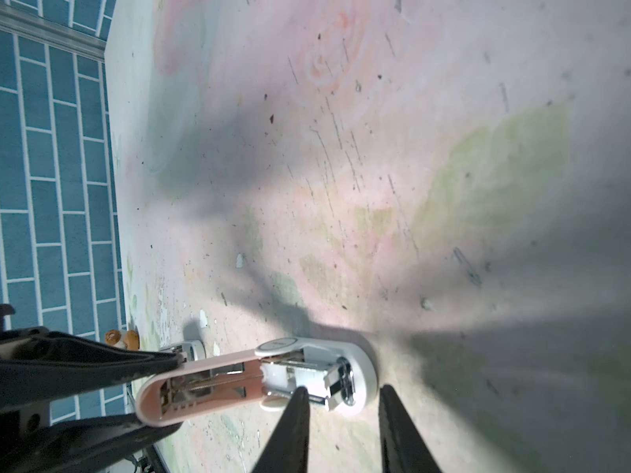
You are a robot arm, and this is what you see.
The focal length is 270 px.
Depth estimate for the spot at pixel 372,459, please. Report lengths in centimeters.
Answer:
That's 11.4 cm.
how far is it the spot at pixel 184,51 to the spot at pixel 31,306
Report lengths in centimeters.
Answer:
The distance is about 61.9 cm.
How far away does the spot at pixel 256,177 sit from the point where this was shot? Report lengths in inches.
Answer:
Its depth is about 7.0 in.
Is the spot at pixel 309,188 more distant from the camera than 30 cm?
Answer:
No.
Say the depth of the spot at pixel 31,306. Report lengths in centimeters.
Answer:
The depth is 58.6 cm.
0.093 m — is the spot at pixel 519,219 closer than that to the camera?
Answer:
Yes.
